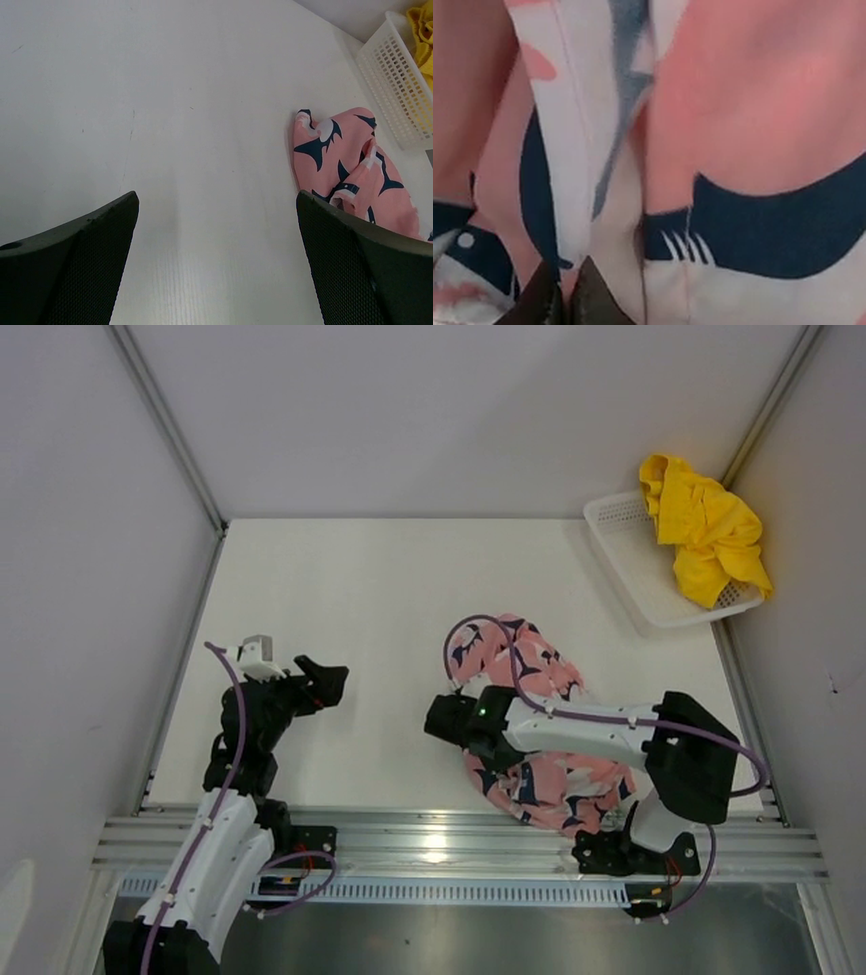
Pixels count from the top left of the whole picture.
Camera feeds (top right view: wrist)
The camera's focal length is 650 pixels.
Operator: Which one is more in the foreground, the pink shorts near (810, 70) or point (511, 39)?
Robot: point (511, 39)
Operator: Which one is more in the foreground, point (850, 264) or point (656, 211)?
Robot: point (656, 211)
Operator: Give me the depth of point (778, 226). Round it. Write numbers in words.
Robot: twenty-two centimetres
